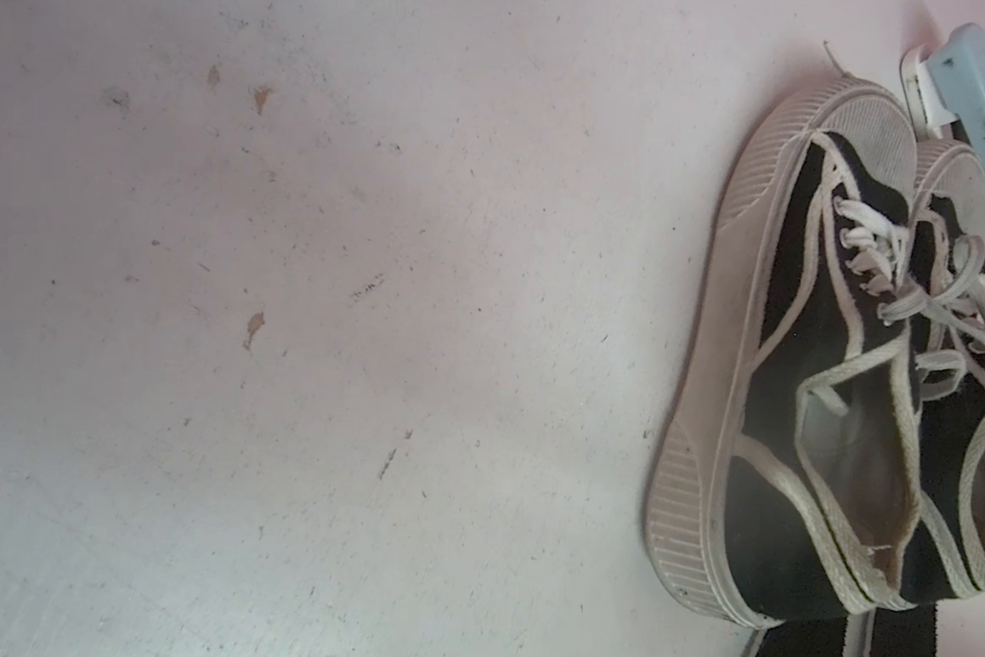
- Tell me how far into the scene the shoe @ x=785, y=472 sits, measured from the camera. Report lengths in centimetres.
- 20.9 cm
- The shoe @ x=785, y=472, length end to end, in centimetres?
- 21.4 cm
